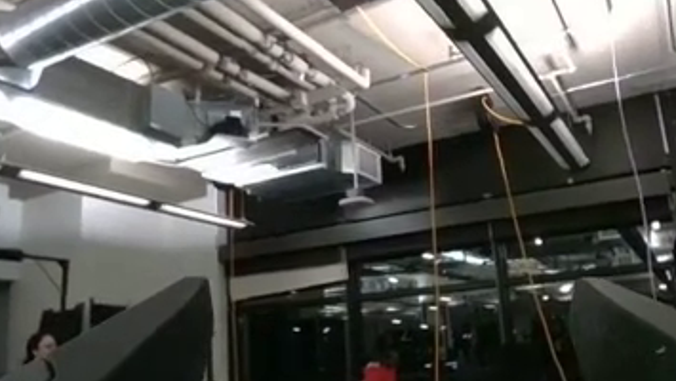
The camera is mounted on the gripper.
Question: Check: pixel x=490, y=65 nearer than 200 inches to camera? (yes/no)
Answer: yes

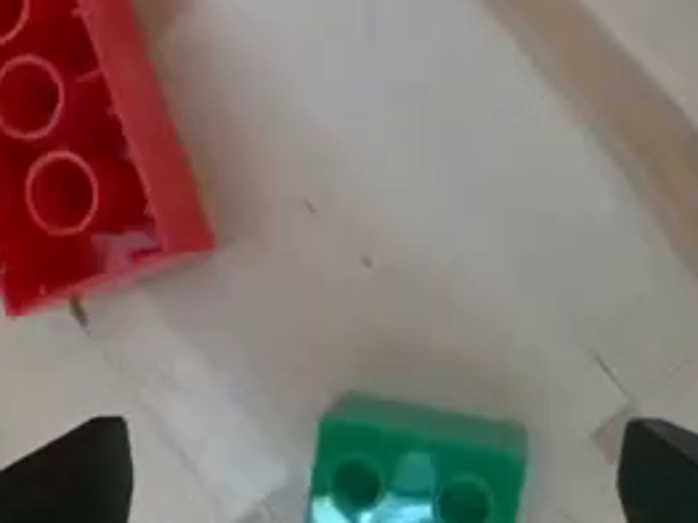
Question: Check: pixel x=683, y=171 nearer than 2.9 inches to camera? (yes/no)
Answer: no

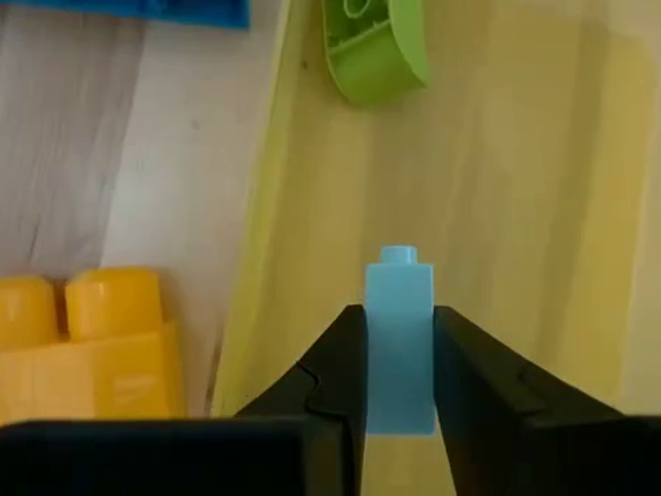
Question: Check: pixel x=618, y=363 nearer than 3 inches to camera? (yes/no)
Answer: no

